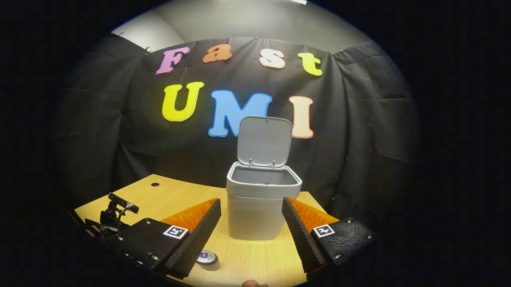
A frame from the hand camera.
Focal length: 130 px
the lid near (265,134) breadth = 198 mm
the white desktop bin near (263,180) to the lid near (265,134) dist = 205 mm
